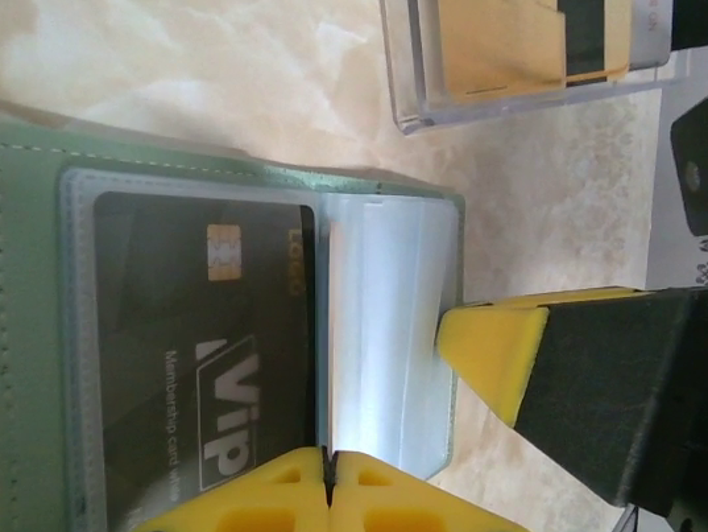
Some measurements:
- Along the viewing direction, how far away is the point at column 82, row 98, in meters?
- I'd say 0.09 meters.
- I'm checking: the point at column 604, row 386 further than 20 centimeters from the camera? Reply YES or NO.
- NO
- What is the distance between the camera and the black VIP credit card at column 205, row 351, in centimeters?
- Somewhere near 11 centimeters.
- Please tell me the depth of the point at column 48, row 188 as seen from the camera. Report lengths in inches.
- Somewhere near 3 inches.
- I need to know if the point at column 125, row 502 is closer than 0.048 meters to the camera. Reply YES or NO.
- NO
